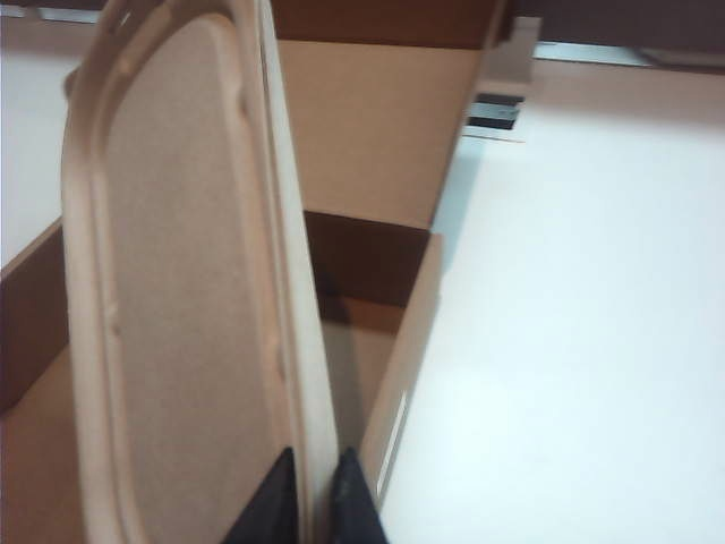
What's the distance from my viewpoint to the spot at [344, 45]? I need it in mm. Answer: It's about 383 millimeters away.
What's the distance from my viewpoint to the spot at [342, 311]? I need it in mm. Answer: It's about 294 millimeters away.
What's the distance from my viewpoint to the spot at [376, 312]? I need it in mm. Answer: It's about 293 millimeters away.
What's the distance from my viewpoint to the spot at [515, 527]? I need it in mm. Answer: It's about 213 millimeters away.
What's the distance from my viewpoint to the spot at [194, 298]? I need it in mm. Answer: It's about 147 millimeters away.
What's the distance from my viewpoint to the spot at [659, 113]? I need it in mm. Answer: It's about 429 millimeters away.
